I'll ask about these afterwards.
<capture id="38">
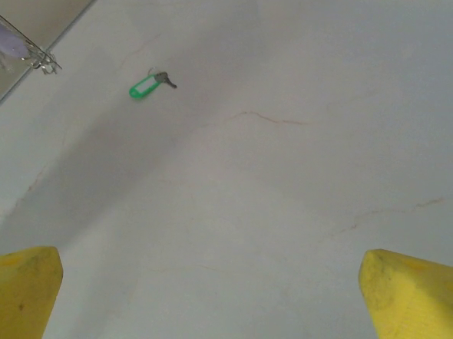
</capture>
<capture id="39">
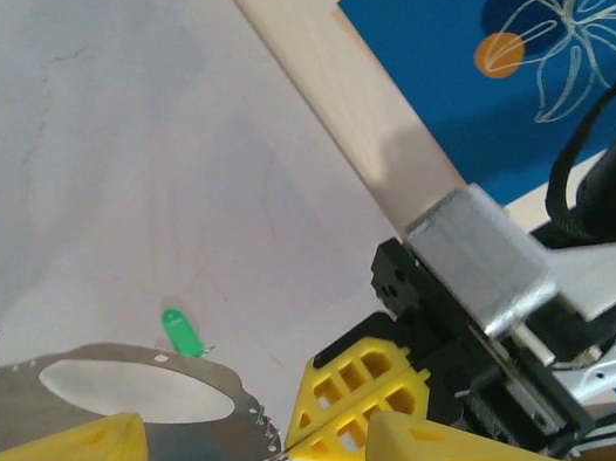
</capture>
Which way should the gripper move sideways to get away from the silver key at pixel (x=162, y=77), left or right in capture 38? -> right
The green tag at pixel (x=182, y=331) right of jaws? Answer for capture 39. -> nope
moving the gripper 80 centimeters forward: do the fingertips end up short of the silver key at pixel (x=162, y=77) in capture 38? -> nope
